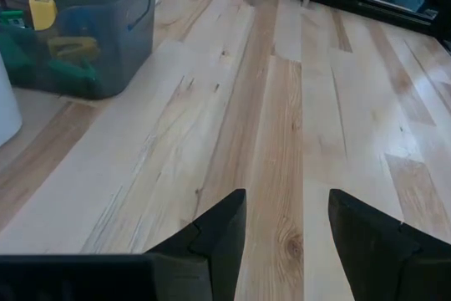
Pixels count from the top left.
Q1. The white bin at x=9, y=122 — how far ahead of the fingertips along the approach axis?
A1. Close to 81mm.

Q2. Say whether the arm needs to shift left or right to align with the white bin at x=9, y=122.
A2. I'm going with left.

